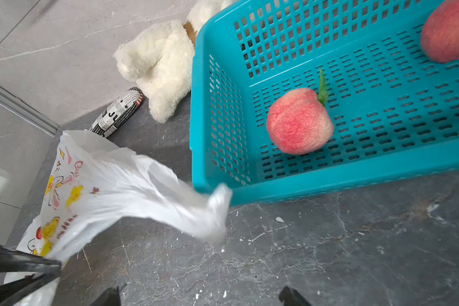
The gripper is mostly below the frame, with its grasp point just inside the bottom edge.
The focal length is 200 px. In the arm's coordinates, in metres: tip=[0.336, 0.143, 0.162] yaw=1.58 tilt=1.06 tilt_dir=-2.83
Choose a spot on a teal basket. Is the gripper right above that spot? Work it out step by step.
Teal basket: at (417, 113)
Going straight down, the gripper lands at: (271, 304)
Gap right in the image ≈ 0.174 m
Gap up in the image ≈ 0.160 m
Image right, in the arm's axes = (cos(yaw), sin(yaw)) = (cos(1.58), sin(1.58)) = (-0.009, 1.000)
Image up, in the arm's axes = (-sin(yaw), cos(yaw)) = (-1.000, -0.009)
Move = gap right * image right + gap up * image up = 0.174 * (-0.009, 1.000) + 0.160 * (-1.000, -0.009) = (-0.162, 0.173) m
New position = tip + move = (0.336, 0.143) + (-0.162, 0.173) = (0.174, 0.316) m
Distance to move = sqrt((-0.162)^2 + 0.173^2) = 0.237 m
Lined up (within 0.02 m)? 0.237 >= 0.02, so no
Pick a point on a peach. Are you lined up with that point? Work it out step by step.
Peach: at (299, 125)
Going straight down, the gripper lands at: (271, 304)
Gap right in the image ≈ 0.064 m
Gap up in the image ≈ 0.146 m
Image right, in the arm's axes = (cos(yaw), sin(yaw)) = (cos(1.58), sin(1.58)) = (-0.009, 1.000)
Image up, in the arm's axes = (-sin(yaw), cos(yaw)) = (-1.000, -0.009)
Move = gap right * image right + gap up * image up = 0.064 * (-0.009, 1.000) + 0.146 * (-1.000, -0.009) = (-0.147, 0.063) m
New position = tip + move = (0.336, 0.143) + (-0.147, 0.063) = (0.189, 0.206) m
Distance to move = sqrt((-0.147)^2 + 0.063^2) = 0.160 m
Lined up (within 0.02 m)? 0.160 >= 0.02, so no
